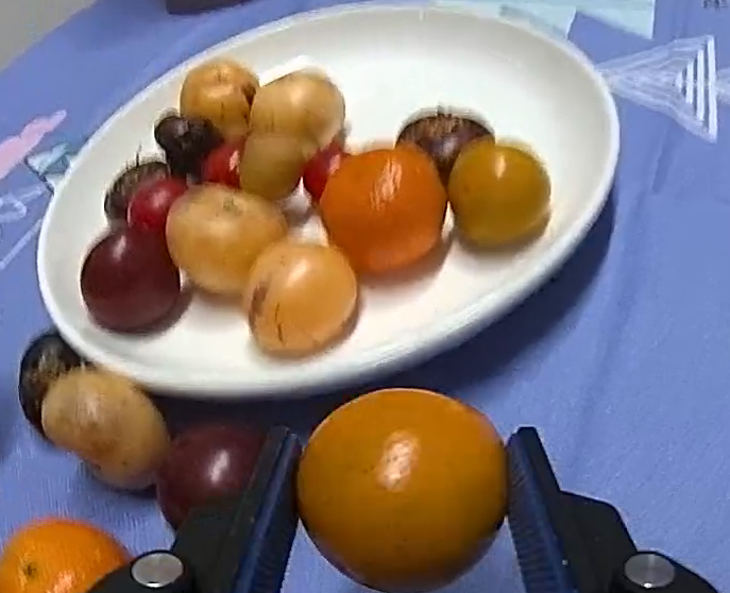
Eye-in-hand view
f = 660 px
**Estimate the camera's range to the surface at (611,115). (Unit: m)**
Roughly 0.233 meters from the viewpoint.

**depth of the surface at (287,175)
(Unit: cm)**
25.5 centimeters or so.

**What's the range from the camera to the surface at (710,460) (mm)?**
That's 171 millimeters.

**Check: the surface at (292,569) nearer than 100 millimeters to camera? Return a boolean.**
False

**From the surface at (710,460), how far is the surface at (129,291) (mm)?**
roughly 206 millimeters

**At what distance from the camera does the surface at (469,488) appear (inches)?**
The camera is 4.1 inches from the surface at (469,488).

